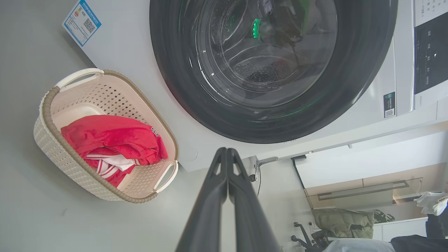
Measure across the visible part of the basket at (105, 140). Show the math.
Actual size ~ 22.7 cm
Opposite edges: (68, 175), (148, 101)
Apparent size = sqrt((148 - 68)**2 + (175 - 101)**2) = 109 px
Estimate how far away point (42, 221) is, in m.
0.300
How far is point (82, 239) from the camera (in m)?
0.345
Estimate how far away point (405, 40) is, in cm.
30.7
